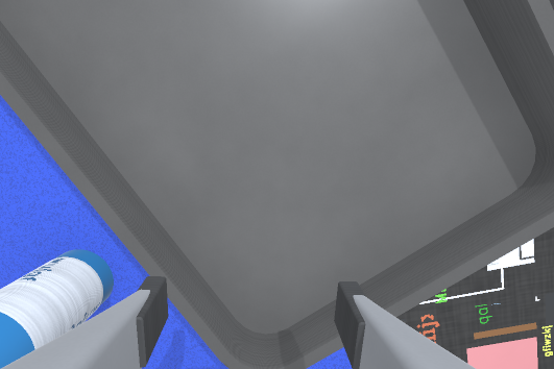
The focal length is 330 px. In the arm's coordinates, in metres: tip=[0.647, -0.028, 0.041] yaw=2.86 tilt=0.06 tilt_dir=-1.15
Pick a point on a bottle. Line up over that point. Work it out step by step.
Bottle: at (11, 325)
Spot straight below the gripper: (259, 228)
Offset right in the picture ≈ -0.108 m
Offset up in the picture ≈ -0.027 m
Picture right, in the arm's axes = (cos(yaw), sin(yaw)) = (cos(2.86), sin(2.86)) = (-0.961, 0.278)
Picture up, in the arm's axes = (-sin(yaw), cos(yaw)) = (-0.278, -0.961)
Move = offset right × picture right + offset up × picture up = -0.108 × (-0.961, 0.278) + (-0.027) × (-0.278, -0.961) = (0.111, -0.004) m
Goal = tip + move = (0.647, -0.028) + (0.111, -0.004) = (0.758, -0.032) m
Length of the move = √(0.111² + (-0.004)²) = 0.111 m
Lined up already (within 0.02 m)? 0.111 ≥ 0.02, so no
